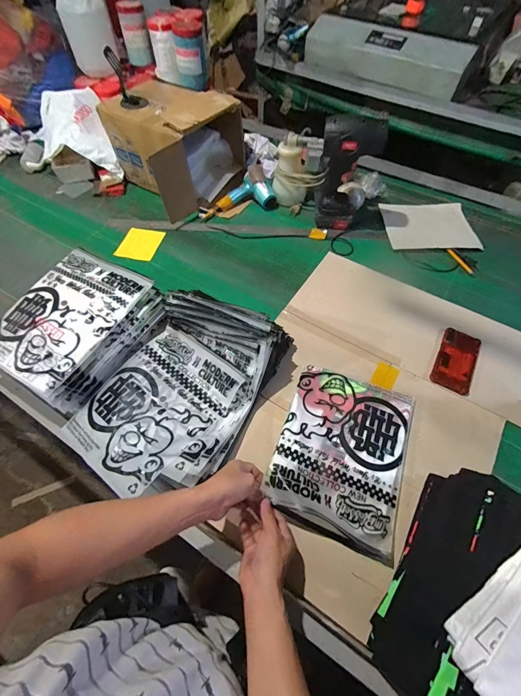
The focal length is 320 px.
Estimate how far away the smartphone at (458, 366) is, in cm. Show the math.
Edge pixels: (465, 333), (447, 389)
Real size across the line of sight: about 13.3 cm
Size in pixels = sqrt((465 - 447)^2 + (389 - 333)^2) = 59 px
Depth = focal length * real size / size in pixels = 320 * 13.3 / 59 = 72.1 cm
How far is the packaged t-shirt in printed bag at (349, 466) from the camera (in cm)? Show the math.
Edge pixels: (372, 385), (320, 534)
Real size across the line of sight: about 30.1 cm
Size in pixels = sqrt((372 - 320)^2 + (534 - 385)^2) = 158 px
Depth = focal length * real size / size in pixels = 320 * 30.1 / 158 = 61.0 cm
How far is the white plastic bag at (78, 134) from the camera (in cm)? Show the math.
Edge pixels: (20, 161), (119, 162)
Real size across the line of sight: about 33.8 cm
Size in pixels = sqrt((119 - 20)^2 + (162 - 161)^2) = 99 px
Depth = focal length * real size / size in pixels = 320 * 33.8 / 99 = 109.3 cm
